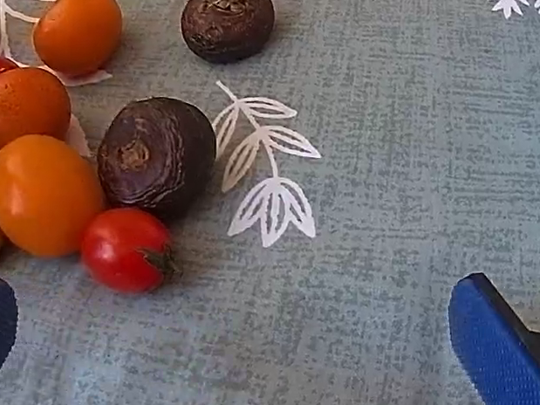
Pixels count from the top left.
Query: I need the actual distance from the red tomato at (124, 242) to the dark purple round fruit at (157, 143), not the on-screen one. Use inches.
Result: 1.3 in
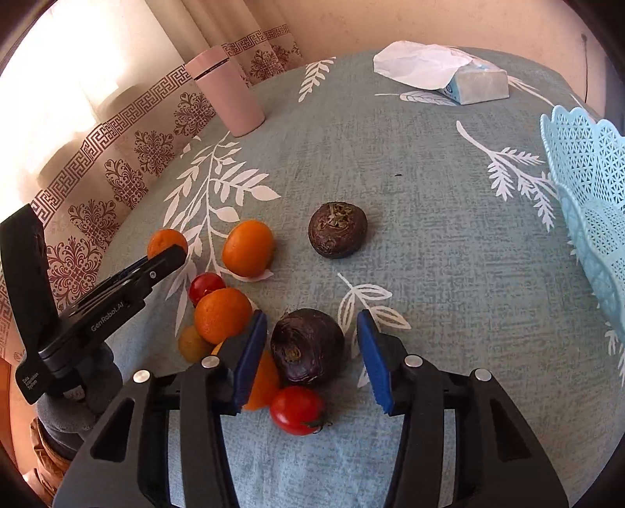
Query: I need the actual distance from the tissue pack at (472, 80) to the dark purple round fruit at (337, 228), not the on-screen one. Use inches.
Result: 9.4 in
